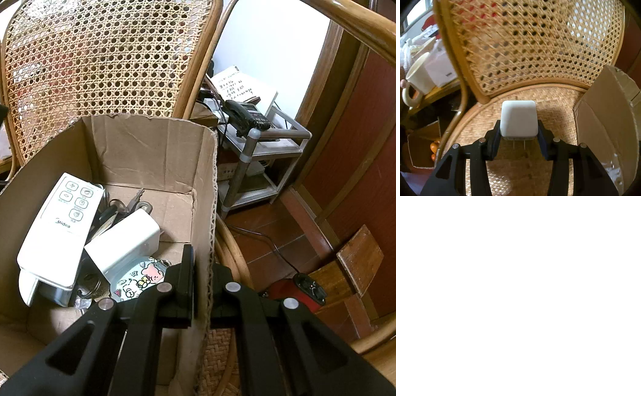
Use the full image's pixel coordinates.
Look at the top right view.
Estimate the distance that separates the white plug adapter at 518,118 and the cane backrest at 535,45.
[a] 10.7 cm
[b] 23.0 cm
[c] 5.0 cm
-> a
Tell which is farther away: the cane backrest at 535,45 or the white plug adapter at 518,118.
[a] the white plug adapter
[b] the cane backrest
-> b
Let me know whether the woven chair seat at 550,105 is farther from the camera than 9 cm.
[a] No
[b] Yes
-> b
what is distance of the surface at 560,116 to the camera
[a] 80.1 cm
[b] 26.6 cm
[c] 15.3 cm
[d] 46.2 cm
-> c
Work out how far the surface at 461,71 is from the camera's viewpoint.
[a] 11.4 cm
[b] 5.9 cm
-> a
